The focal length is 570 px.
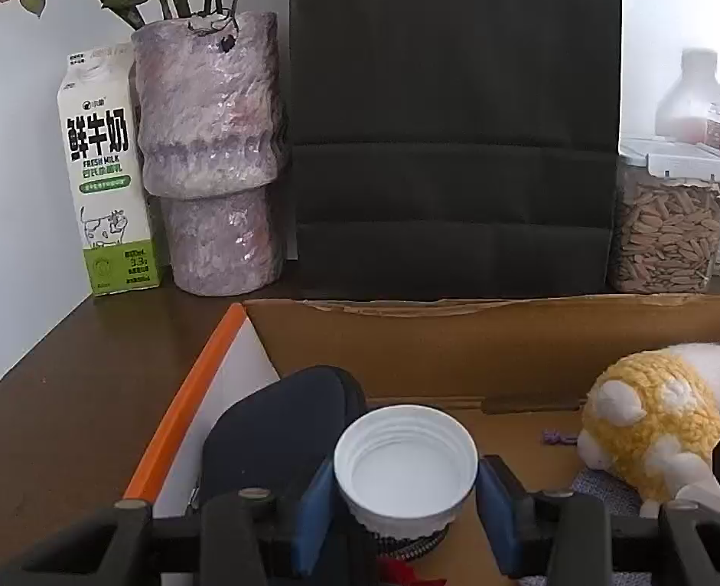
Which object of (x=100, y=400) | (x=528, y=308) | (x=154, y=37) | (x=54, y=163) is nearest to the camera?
(x=528, y=308)

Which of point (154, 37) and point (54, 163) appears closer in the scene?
point (154, 37)

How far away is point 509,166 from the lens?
0.426m

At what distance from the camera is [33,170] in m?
0.597

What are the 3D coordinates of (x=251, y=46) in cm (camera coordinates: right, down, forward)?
(-9.0, -19.8, 42.5)

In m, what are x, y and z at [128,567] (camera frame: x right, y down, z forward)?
(-0.035, 0.040, 0.073)

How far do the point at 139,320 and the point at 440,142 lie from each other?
0.292 m

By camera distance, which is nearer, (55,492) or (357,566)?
(357,566)

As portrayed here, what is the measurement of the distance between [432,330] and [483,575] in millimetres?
135

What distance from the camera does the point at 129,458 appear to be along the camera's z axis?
0.999 feet

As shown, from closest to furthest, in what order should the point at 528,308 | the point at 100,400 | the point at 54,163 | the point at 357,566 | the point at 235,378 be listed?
the point at 357,566 < the point at 235,378 < the point at 528,308 < the point at 100,400 < the point at 54,163

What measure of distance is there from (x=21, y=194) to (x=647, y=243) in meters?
0.688

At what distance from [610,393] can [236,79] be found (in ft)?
1.167

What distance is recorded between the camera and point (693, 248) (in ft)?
1.417

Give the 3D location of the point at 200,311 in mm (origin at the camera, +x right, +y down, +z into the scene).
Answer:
(-138, 15, 482)

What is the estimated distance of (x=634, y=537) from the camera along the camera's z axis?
8.6 cm

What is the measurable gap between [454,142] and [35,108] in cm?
48.4

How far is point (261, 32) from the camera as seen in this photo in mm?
429

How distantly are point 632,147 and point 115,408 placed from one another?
453 millimetres

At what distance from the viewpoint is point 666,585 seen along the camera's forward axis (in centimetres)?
7.2

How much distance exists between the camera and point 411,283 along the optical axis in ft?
1.547

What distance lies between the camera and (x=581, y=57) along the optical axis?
0.379m

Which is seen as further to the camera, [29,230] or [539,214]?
[29,230]
